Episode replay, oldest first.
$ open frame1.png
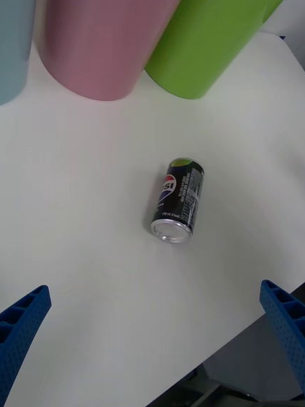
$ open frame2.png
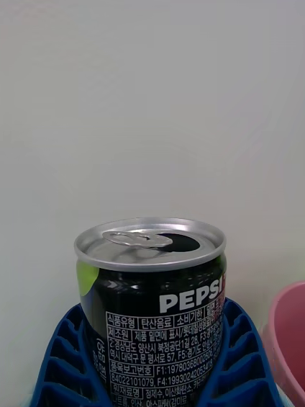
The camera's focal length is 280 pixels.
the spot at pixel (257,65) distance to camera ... 26.4cm
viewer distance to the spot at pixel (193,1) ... 23.6cm
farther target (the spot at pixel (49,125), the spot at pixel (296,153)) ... the spot at pixel (296,153)
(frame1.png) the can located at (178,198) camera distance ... 34.5cm
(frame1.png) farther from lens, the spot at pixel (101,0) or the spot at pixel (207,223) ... the spot at pixel (207,223)
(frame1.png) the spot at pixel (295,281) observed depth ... 44.3cm
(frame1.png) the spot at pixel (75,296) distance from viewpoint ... 29.4cm
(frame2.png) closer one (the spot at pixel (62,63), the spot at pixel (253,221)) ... the spot at pixel (62,63)
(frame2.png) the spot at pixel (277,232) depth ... 33.9cm
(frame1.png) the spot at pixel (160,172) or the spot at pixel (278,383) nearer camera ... the spot at pixel (160,172)
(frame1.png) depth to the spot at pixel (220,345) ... 34.0cm
